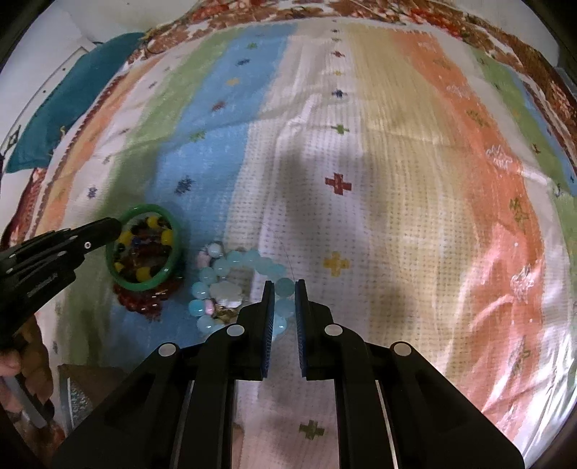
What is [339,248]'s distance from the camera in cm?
14.1

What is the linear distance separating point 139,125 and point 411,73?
0.40m

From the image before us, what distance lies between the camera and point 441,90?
19.0cm

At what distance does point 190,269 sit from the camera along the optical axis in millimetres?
159

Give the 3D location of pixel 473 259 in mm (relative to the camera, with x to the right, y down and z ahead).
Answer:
(140, 18, 124)

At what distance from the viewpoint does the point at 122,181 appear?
8.46 inches

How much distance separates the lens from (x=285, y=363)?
12.3cm

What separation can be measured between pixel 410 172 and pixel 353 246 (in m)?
0.08

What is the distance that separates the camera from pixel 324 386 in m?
0.11

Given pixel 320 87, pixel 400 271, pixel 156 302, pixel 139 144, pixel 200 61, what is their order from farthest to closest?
pixel 200 61 → pixel 139 144 → pixel 320 87 → pixel 156 302 → pixel 400 271

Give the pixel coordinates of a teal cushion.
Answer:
(68, 108)

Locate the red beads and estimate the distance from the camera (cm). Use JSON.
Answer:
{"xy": [144, 301], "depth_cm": 15.2}

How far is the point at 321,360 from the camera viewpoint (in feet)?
0.22

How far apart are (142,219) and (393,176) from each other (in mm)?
225

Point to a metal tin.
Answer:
(75, 393)

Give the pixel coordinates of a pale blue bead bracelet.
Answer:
(230, 263)

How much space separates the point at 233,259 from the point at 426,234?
13.9 cm

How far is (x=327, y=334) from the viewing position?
0.07 meters

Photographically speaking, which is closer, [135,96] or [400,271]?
[400,271]

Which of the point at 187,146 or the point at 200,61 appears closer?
the point at 187,146

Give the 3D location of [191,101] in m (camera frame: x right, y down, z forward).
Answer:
(-0.133, -0.185, 0.243)
